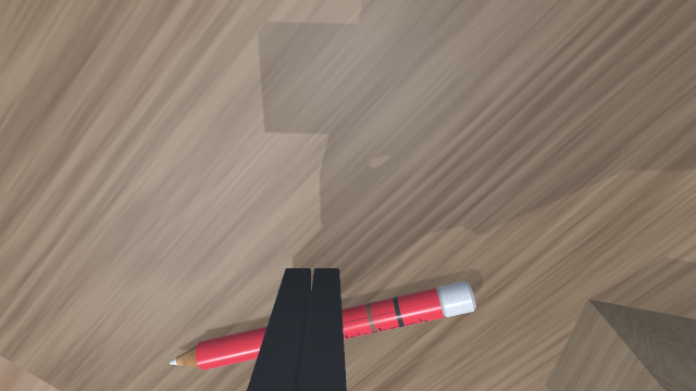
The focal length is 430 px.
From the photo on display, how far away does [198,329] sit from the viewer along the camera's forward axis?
0.15 metres

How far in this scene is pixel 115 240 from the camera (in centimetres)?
13.5

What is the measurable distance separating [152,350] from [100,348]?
0.73 inches

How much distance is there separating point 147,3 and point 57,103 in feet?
0.13

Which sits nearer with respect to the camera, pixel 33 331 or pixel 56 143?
pixel 56 143

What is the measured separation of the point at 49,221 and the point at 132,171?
33 mm

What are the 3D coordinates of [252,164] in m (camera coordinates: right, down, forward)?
(-0.028, -0.009, 0.124)

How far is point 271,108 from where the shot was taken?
11.8cm

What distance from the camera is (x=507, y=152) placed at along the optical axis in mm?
122

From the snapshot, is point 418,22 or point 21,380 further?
point 21,380

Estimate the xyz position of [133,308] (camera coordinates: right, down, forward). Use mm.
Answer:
(-73, 38, 144)

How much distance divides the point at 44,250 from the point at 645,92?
18.4 cm

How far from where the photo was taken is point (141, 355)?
15.2cm

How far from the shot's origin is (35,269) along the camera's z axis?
0.14m

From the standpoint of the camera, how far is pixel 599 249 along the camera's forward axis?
5.22 inches

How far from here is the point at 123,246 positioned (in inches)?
5.33
